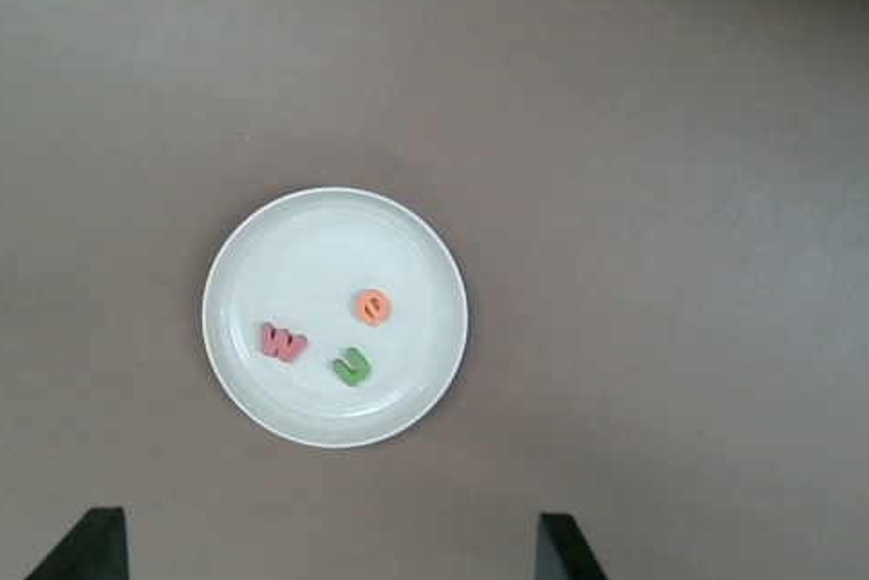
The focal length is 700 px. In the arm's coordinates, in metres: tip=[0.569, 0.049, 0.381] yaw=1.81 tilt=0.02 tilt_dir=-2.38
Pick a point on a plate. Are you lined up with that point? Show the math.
Plate: at (300, 271)
Where the gripper would land: (369, 302)
Offset right in the image: about -0.053 m
Offset up in the image: about 0.024 m
Image right, in the arm's axes = (cos(yaw), sin(yaw)) = (cos(1.81), sin(1.81)) = (-0.237, 0.972)
Image up, in the arm's axes = (-sin(yaw), cos(yaw)) = (-0.972, -0.237)
Move = offset right * image right + offset up * image up = -0.053 * (-0.237, 0.972) + 0.024 * (-0.972, -0.237) = (-0.011, -0.057) m
Goal = tip + move = (0.569, 0.049) + (-0.011, -0.057) = (0.558, -0.008) m
Length of the move = sqrt((-0.011)^2 + (-0.057)^2) = 0.058 m
Lined up (within 0.02 m)? 0.058 >= 0.02, so no
